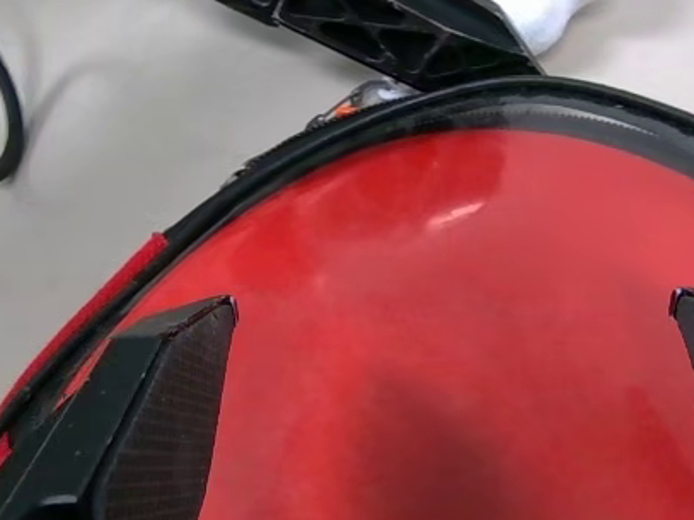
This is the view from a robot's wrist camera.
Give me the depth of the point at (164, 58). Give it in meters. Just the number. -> 0.222
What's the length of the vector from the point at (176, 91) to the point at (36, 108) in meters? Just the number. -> 0.045
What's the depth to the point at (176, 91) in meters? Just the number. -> 0.212
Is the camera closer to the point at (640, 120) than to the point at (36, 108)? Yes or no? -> yes
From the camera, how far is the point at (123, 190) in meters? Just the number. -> 0.192
